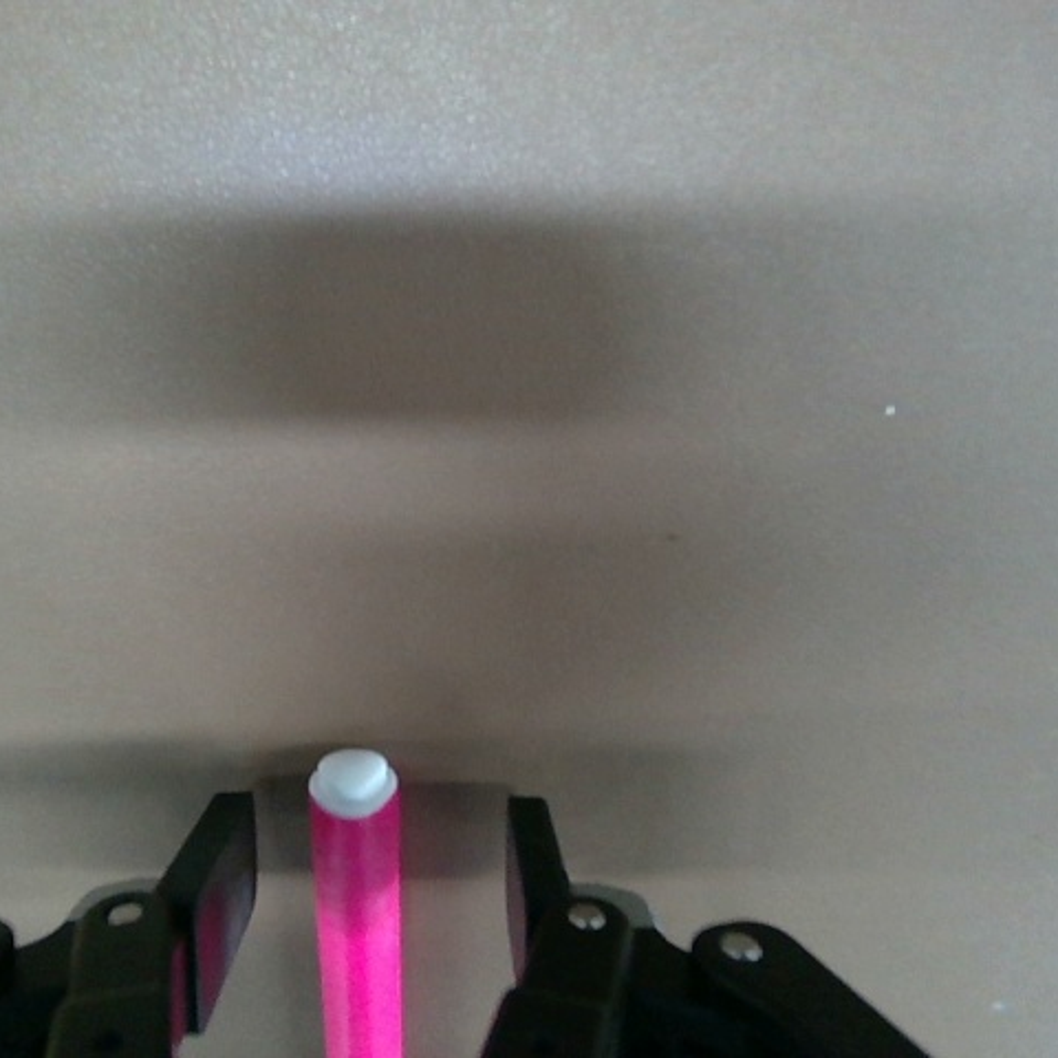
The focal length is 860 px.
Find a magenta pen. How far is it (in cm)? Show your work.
Location: (353, 929)
Edge pixels: (315, 905), (401, 904)
Size in the image = sqrt((401 - 315)^2 + (905 - 904)^2) = 86 px
Real size ≈ 1.5 cm
Depth = focal length * real size / size in the image = 860 * 1.5 / 86 = 15.0 cm
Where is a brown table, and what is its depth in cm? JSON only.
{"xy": [613, 331], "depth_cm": 12.9}
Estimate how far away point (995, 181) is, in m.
0.122
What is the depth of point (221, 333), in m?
0.129
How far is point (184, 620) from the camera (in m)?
0.145
